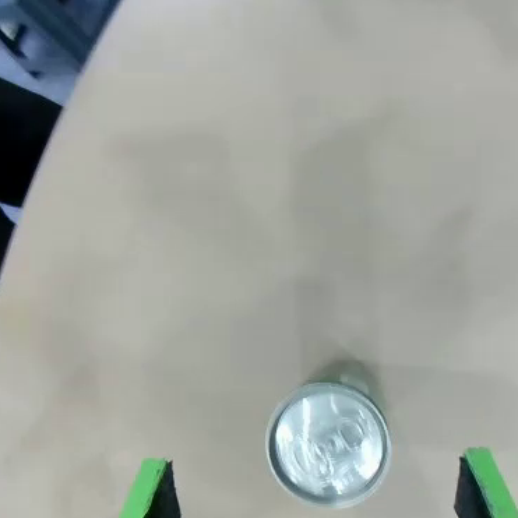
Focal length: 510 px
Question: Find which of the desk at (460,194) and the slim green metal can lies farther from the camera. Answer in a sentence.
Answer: The desk lies farther out.

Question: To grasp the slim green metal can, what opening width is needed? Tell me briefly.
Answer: roughly 52 millimeters

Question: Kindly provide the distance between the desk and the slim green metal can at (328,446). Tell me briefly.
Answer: Roughly 206 millimeters.

